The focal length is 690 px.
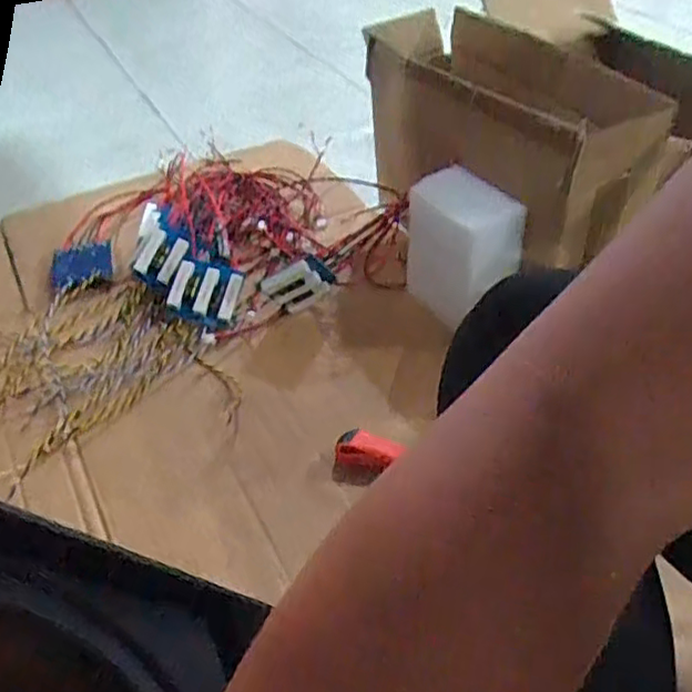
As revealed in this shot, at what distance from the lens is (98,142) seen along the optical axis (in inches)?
52.58

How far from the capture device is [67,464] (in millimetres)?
702

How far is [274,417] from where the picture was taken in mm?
728

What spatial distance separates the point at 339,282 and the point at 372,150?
275 millimetres

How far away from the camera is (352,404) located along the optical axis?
72.7cm

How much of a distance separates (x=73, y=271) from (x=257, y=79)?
596mm

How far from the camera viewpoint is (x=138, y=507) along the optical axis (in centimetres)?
64.5

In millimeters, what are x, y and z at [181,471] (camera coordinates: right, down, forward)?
(-161, 123, 677)

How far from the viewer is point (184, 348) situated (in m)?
0.81

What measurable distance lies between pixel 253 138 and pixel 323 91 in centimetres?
18.2

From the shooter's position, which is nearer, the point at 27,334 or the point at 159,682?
the point at 159,682

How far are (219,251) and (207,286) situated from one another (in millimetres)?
78

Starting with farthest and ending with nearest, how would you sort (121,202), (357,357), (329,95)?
1. (329,95)
2. (121,202)
3. (357,357)

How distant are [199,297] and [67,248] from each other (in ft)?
0.77

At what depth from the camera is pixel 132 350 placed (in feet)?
2.65

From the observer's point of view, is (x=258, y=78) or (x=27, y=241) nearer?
(x=27, y=241)

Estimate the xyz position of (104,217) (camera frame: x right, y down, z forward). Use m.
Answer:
(-0.348, -0.185, 0.999)

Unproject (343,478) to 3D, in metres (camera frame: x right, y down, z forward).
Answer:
(-0.003, 0.128, 0.671)

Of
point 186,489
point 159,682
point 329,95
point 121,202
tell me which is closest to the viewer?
point 159,682

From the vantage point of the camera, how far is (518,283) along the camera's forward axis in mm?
507

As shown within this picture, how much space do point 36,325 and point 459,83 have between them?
56.8cm

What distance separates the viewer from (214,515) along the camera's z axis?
64.2 centimetres
